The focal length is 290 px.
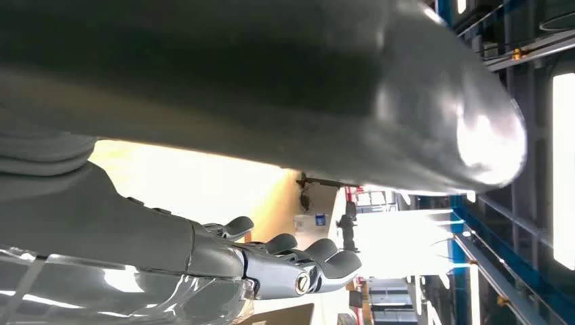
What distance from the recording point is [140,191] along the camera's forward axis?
1.612ft

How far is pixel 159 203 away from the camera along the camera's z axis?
53.5 cm

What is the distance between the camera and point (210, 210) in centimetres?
70.8

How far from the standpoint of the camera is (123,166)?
1.511 feet

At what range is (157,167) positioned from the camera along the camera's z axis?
0.539 m

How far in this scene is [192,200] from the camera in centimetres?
63.9
